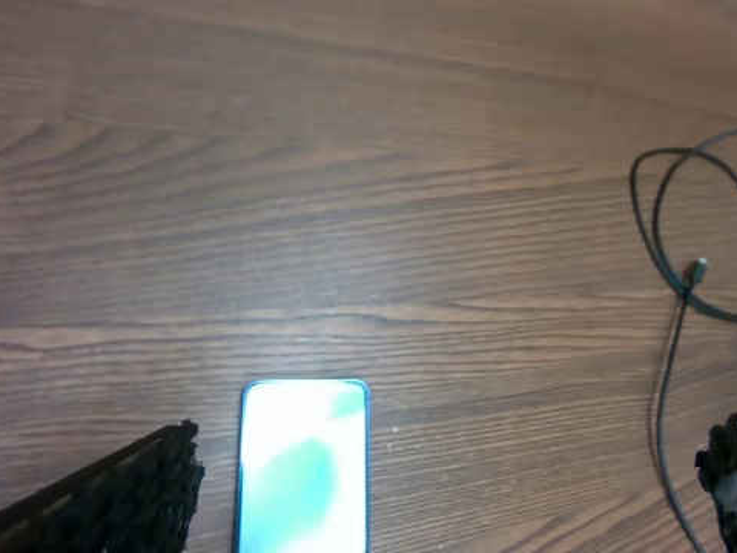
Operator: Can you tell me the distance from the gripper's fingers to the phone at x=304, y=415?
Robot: 230 mm.
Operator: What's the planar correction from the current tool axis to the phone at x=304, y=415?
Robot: 81 mm left, then 138 mm down.
